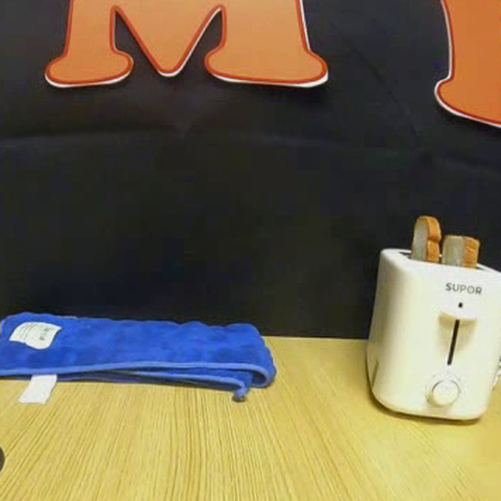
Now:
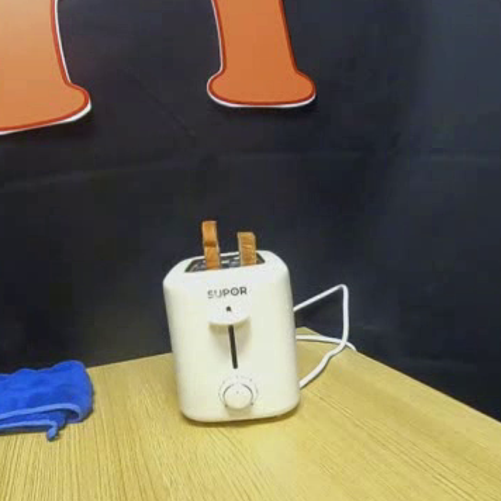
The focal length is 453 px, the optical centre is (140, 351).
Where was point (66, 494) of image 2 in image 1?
[272, 460]
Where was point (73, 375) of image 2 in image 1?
[252, 338]
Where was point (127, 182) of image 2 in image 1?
[347, 159]
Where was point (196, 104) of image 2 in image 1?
[422, 103]
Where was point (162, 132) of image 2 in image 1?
[388, 120]
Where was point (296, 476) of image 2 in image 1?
[493, 479]
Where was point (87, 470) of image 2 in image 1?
[288, 439]
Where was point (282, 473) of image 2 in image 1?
[480, 475]
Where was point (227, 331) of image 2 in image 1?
[452, 326]
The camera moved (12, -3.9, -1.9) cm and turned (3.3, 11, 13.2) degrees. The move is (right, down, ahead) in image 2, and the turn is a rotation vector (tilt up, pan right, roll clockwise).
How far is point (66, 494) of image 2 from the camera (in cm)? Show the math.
Match in image 1: (272, 460)
Lens distortion: too large to triangulate
Depth by eye: about 35.7 cm
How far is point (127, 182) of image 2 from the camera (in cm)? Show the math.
Match in image 1: (347, 159)
Lens distortion: too large to triangulate
Depth by eye: about 57.9 cm
